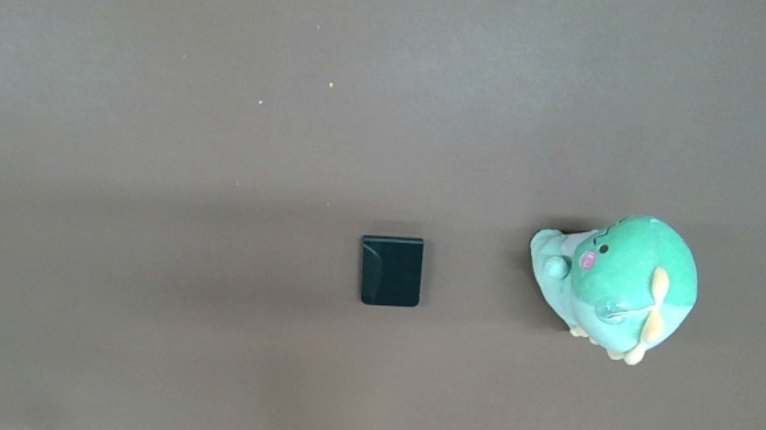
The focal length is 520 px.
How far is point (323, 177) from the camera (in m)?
0.60
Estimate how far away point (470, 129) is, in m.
0.57
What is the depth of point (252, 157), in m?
0.60
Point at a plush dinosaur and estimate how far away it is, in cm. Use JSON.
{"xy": [620, 284], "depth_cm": 43.8}
